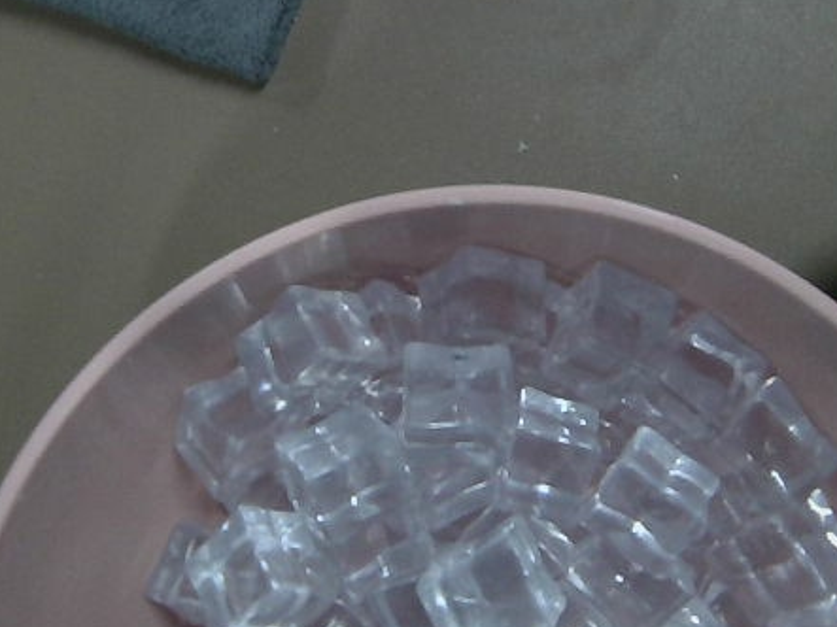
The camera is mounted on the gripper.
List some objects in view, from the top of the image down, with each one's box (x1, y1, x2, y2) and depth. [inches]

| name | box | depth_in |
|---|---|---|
| clear plastic ice cube | [418, 246, 548, 347] | 7.7 |
| clear plastic ice cube | [544, 263, 676, 408] | 7.7 |
| clear plastic ice cube | [236, 285, 391, 423] | 7.6 |
| clear plastic ice cube | [656, 312, 773, 431] | 7.8 |
| clear plastic ice cube | [401, 342, 518, 446] | 7.8 |
| clear plastic ice cube | [176, 368, 276, 510] | 7.6 |
| clear plastic ice cube | [504, 387, 601, 525] | 7.9 |
| clear plastic ice cube | [276, 406, 433, 599] | 7.7 |
| clear plastic ice cube | [586, 427, 718, 553] | 7.9 |
| clear plastic ice cube | [145, 521, 210, 627] | 7.8 |

